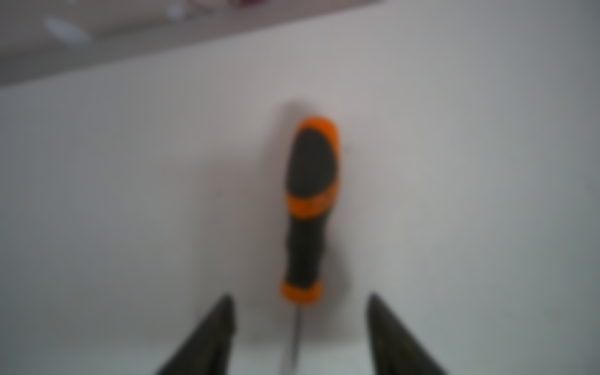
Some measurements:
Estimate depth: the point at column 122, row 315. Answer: approximately 10.9 cm
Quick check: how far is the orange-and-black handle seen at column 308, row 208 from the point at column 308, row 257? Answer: approximately 2.1 cm
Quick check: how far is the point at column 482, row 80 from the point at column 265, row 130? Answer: approximately 13.4 cm
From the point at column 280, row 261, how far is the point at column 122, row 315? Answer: approximately 8.5 cm
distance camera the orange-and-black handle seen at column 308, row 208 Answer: approximately 9.5 cm
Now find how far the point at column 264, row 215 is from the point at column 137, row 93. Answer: approximately 10.4 cm
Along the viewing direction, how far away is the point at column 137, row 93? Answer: approximately 12.7 cm
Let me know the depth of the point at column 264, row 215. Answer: approximately 11.6 cm
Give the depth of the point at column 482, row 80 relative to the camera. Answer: approximately 12.7 cm
